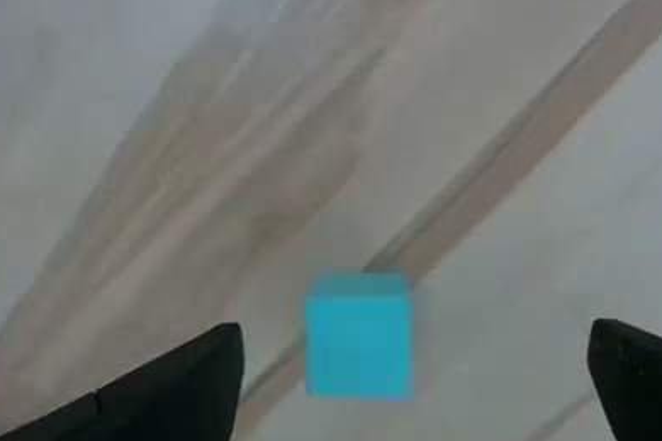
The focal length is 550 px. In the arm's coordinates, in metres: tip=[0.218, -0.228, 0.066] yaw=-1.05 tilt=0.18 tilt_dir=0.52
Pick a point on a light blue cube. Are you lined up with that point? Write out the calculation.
Light blue cube: pixel (360, 336)
Spot straight below the gripper: (402, 294)
Gap right in the image ≈ -0.011 m
Gap up in the image ≈ -0.012 m
Image right, in the arm's axes = (cos(yaw), sin(yaw)) = (cos(-1.05), sin(-1.05)) = (0.498, -0.867)
Image up, in the arm's axes = (-sin(yaw), cos(yaw)) = (0.867, 0.498)
Move = gap right × image right + gap up × image up = -0.011 × (0.498, -0.867) + (-0.012) × (0.867, 0.498) = (-0.016, 0.004) m
Target = tip + move = (0.218, -0.228) + (-0.016, 0.004) = (0.202, -0.224) m
Length of the move = √((-0.016)² + 0.004²) = 0.016 m
Lined up (within 0.02 m)? 0.016 < 0.02, so yes
